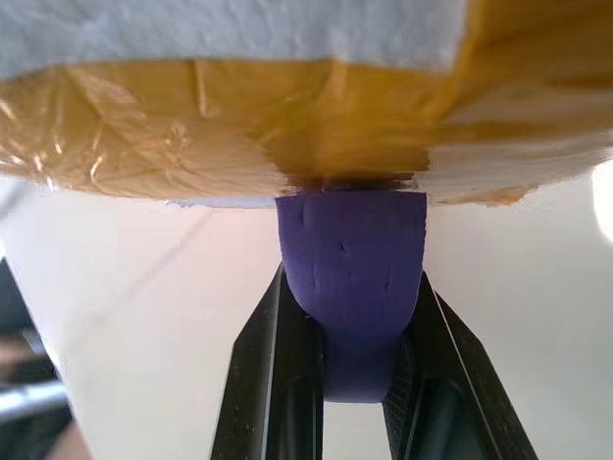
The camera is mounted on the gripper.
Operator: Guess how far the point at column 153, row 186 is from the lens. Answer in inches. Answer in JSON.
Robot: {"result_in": 2.8}
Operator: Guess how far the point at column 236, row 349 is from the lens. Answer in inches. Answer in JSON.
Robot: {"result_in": 2.4}
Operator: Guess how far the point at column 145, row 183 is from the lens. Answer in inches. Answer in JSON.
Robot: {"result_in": 2.7}
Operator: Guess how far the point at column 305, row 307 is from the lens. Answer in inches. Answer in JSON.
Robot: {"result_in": 2.5}
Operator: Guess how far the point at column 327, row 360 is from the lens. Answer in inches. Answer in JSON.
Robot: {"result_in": 2.7}
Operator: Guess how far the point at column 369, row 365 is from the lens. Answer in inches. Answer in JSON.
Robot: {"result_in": 2.7}
